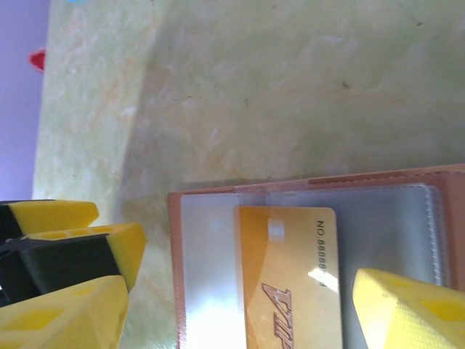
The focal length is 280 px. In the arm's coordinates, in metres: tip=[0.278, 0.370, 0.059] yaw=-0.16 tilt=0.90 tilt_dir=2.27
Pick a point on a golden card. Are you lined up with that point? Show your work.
Golden card: pixel (288, 243)
Spot straight below the gripper: (296, 267)
Offset right in the image: about -0.004 m
Offset up in the image: about 0.010 m
Image right, in the arm's axes = (cos(yaw), sin(yaw)) = (cos(-0.16), sin(-0.16)) = (0.987, -0.159)
Image up, in the arm's axes = (-sin(yaw), cos(yaw)) = (0.159, 0.987)
Move = offset right * image right + offset up * image up = -0.004 * (0.987, -0.159) + 0.010 * (0.159, 0.987) = (-0.002, 0.011) m
Target = tip + move = (0.278, 0.370) + (-0.002, 0.011) = (0.276, 0.381) m
Length of the move = sqrt((-0.002)^2 + 0.011^2) = 0.011 m
Lined up (within 0.02 m)? 0.011 < 0.02, so yes
